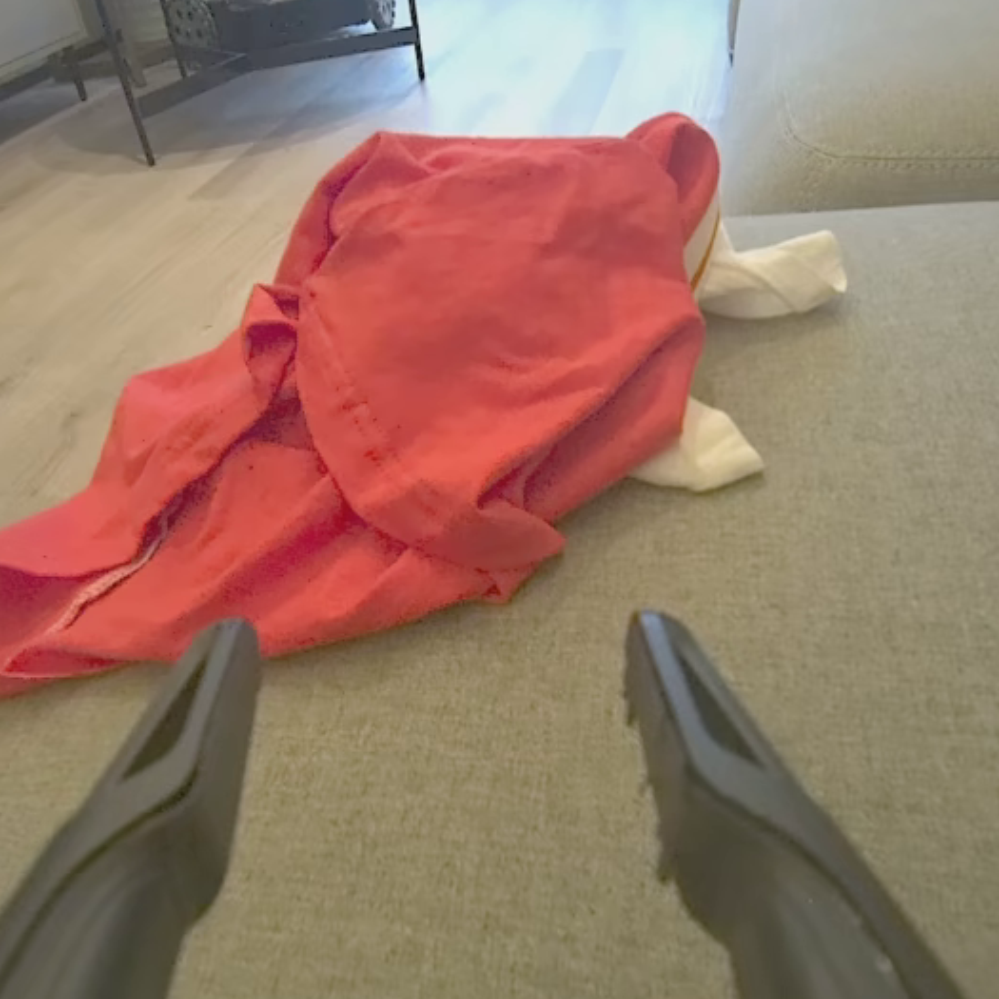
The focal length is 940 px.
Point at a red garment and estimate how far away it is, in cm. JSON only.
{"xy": [347, 469], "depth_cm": 25.3}
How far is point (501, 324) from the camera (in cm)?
26.4
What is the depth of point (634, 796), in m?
0.193
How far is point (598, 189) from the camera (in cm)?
28.8
